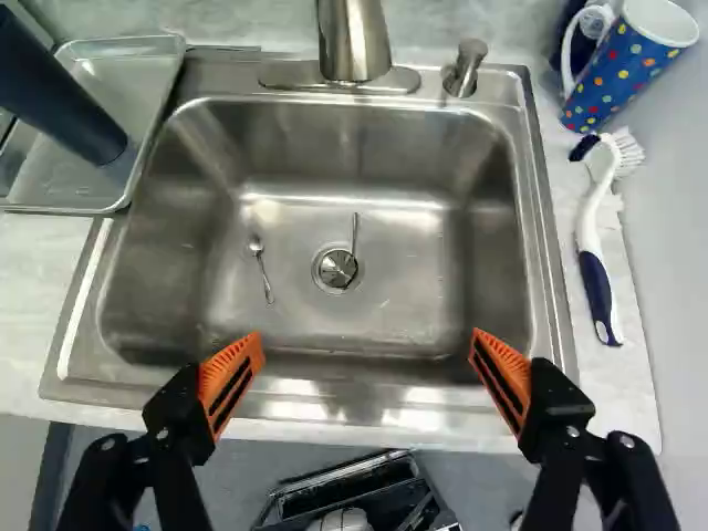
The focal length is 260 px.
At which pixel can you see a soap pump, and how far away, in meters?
(465,69), 0.382 meters

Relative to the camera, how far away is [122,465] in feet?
0.32

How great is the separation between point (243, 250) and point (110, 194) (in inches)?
8.85

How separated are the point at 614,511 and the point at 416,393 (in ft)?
0.71

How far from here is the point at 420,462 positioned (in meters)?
0.96

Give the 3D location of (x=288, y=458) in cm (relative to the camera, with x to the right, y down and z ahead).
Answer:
(-25.9, 62.6, 90.2)

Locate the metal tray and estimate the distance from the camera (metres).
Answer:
(153,94), 0.414 metres

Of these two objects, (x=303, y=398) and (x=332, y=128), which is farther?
(x=332, y=128)

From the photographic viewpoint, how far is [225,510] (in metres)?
0.85

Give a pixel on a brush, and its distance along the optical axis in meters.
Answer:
(595, 254), 0.327 meters

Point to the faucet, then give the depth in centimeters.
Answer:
(354, 42), 19.3 centimeters

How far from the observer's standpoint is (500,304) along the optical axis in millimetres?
366

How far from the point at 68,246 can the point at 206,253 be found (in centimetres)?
18.6

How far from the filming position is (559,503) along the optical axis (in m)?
0.08

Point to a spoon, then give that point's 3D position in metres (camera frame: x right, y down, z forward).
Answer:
[261, 266], at (-0.211, -0.020, 0.548)

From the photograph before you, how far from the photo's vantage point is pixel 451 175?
0.51 meters

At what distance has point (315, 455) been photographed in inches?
36.14

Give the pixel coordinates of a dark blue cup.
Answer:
(61,94)

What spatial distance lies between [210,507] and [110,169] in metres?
1.04

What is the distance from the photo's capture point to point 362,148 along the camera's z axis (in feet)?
1.61

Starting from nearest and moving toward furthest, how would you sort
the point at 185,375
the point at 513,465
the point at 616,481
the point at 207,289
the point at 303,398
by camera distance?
1. the point at 616,481
2. the point at 185,375
3. the point at 303,398
4. the point at 207,289
5. the point at 513,465

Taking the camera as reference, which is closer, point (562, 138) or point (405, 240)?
point (562, 138)

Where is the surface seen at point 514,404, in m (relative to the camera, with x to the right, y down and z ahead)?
(0.074, 0.063, 0.128)
